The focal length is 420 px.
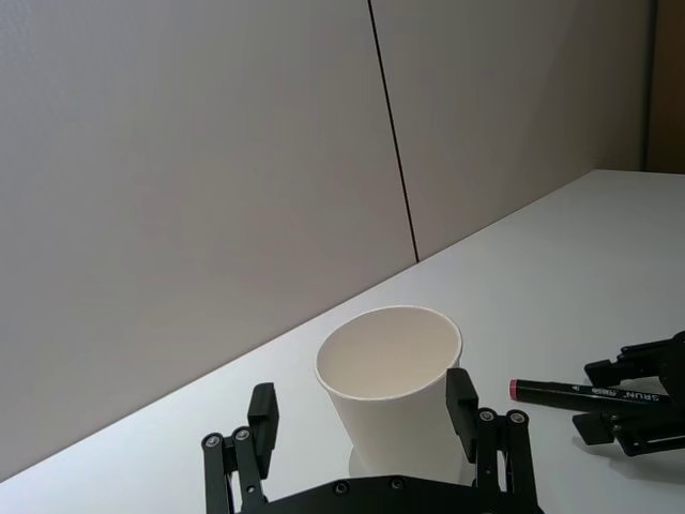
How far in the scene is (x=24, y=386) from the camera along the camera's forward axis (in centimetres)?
37.4

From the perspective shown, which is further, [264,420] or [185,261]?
[185,261]

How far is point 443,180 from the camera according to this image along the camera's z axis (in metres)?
0.567

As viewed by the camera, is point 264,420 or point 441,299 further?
point 441,299

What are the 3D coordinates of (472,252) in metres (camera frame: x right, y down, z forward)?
(0.172, 0.002, 0.566)

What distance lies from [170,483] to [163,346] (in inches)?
5.40

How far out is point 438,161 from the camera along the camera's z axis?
0.553m

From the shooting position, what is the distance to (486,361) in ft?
1.223

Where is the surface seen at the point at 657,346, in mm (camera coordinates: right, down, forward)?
(215, 66, 286)

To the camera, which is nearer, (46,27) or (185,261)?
(46,27)

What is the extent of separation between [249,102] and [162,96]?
81 mm

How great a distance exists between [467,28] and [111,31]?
15.68 inches

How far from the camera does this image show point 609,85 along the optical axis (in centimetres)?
69.4

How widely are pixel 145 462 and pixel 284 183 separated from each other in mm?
294

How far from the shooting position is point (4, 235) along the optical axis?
34.0 cm

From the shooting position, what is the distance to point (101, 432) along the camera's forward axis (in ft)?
1.370

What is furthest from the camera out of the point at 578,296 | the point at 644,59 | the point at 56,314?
the point at 644,59

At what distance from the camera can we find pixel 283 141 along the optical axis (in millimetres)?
442

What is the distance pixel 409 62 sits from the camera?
19.38 inches

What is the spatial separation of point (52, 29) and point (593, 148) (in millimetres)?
759

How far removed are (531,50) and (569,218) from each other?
24.1cm

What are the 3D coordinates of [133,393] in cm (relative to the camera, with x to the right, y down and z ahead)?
(-21.6, 14.6, 42.8)

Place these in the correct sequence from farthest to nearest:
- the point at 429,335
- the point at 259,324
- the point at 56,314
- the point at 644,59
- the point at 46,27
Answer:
the point at 644,59 → the point at 259,324 → the point at 56,314 → the point at 46,27 → the point at 429,335
